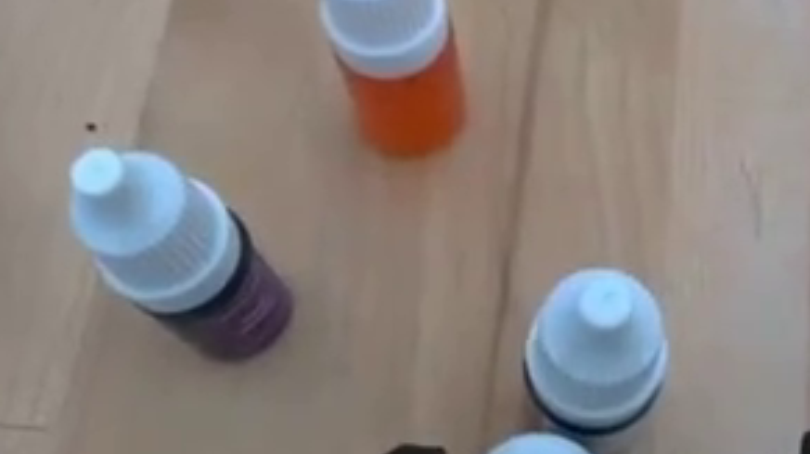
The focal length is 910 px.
If the photo were cut vertically halfway between the orange bottle @ <391, 45> and the purple bottle @ <182, 260>, would the orange bottle @ <391, 45> be on the right or left piece?
right

One statement says the purple bottle @ <182, 260> is right of the image centre; another says it is left. Which should be rejected, the first or the second?
the first

If you convert top-origin pixel y to y-up coordinates using y' = height - y, which has the smaller y', the orange bottle @ <391, 45> or the purple bottle @ <182, 260>?
the purple bottle

Split the photo with one vertical cut so the dark bottle @ <597, 355> and the orange bottle @ <391, 45> land in different parts: is the dark bottle @ <597, 355> in the right or left part?
right

